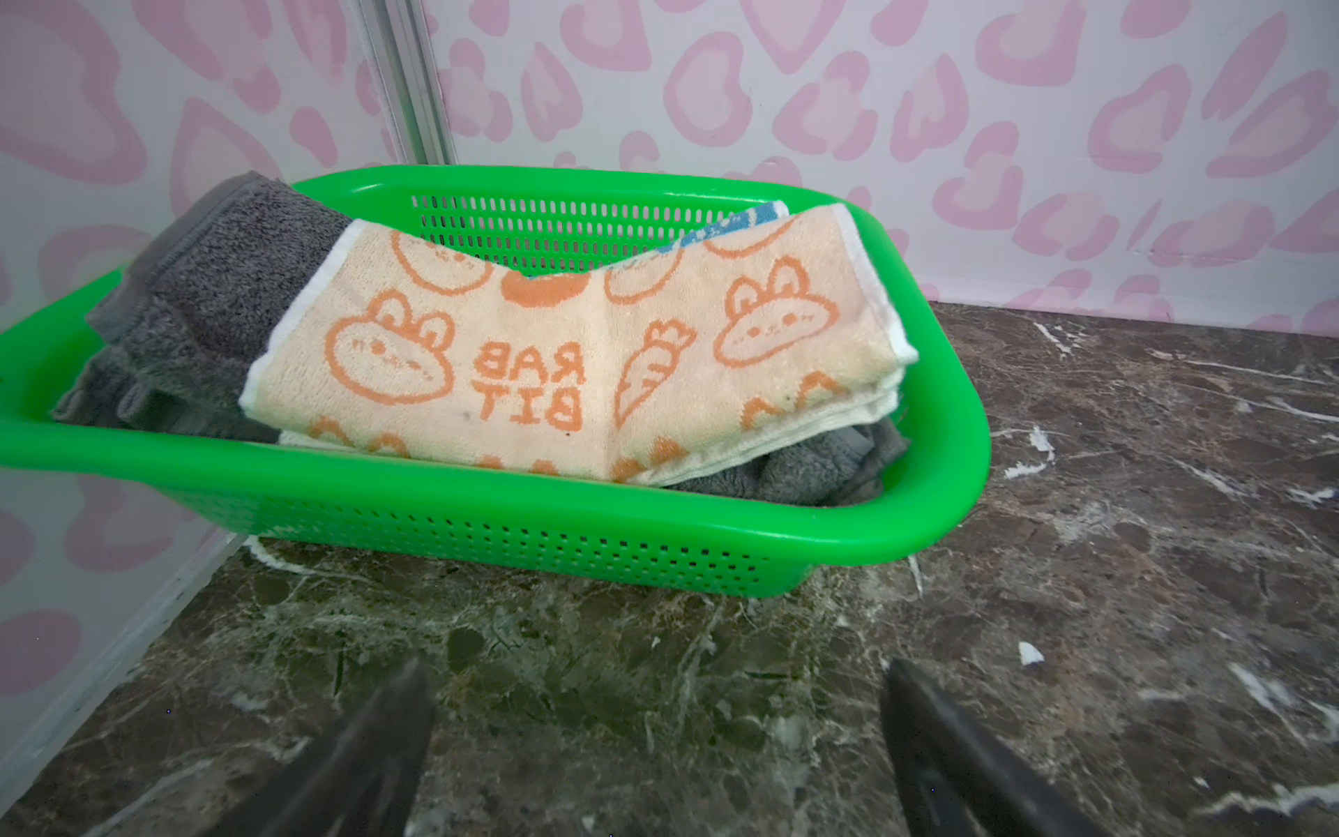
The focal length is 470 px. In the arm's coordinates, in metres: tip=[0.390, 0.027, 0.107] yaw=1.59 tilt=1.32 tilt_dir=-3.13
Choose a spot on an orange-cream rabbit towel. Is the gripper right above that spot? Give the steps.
Orange-cream rabbit towel: at (579, 347)
Where the gripper would land: (644, 814)
Error right in the picture: about -0.033 m
Error up in the picture: about 0.162 m
Picture right, in the arm's axes = (cos(yaw), sin(yaw)) = (cos(1.59), sin(1.59)) = (-0.019, 1.000)
Picture up, in the arm's axes = (-sin(yaw), cos(yaw)) = (-1.000, -0.019)
Move = error right * picture right + error up * picture up = -0.033 * (-0.019, 1.000) + 0.162 * (-1.000, -0.019) = (-0.161, -0.036) m
Target = tip + move = (0.390, 0.027) + (-0.161, -0.036) = (0.229, -0.009) m
Distance to move = sqrt((-0.161)^2 + (-0.036)^2) = 0.165 m
Lined up (within 0.02 m)? 0.165 >= 0.02, so no
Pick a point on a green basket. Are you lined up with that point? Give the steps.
Green basket: at (508, 499)
Where the gripper would land: (644, 814)
Error right in the picture: about -0.039 m
Error up in the picture: about 0.048 m
Picture right, in the arm's axes = (cos(yaw), sin(yaw)) = (cos(1.59), sin(1.59)) = (-0.019, 1.000)
Picture up, in the arm's axes = (-sin(yaw), cos(yaw)) = (-1.000, -0.019)
Move = error right * picture right + error up * picture up = -0.039 * (-0.019, 1.000) + 0.048 * (-1.000, -0.019) = (-0.047, -0.040) m
Target = tip + move = (0.390, 0.027) + (-0.047, -0.040) = (0.343, -0.013) m
Distance to move = sqrt((-0.047)^2 + (-0.040)^2) = 0.062 m
Lined up (within 0.02 m)? 0.062 >= 0.02, so no
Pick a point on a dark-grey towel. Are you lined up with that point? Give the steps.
Dark-grey towel: at (217, 276)
Where the gripper would land: (644, 814)
Error right in the picture: about -0.175 m
Error up in the picture: about 0.144 m
Picture right, in the arm's axes = (cos(yaw), sin(yaw)) = (cos(1.59), sin(1.59)) = (-0.019, 1.000)
Picture up, in the arm's axes = (-sin(yaw), cos(yaw)) = (-1.000, -0.019)
Move = error right * picture right + error up * picture up = -0.175 * (-0.019, 1.000) + 0.144 * (-1.000, -0.019) = (-0.141, -0.178) m
Target = tip + move = (0.390, 0.027) + (-0.141, -0.178) = (0.249, -0.151) m
Distance to move = sqrt((-0.141)^2 + (-0.178)^2) = 0.227 m
Lined up (within 0.02 m)? 0.227 >= 0.02, so no
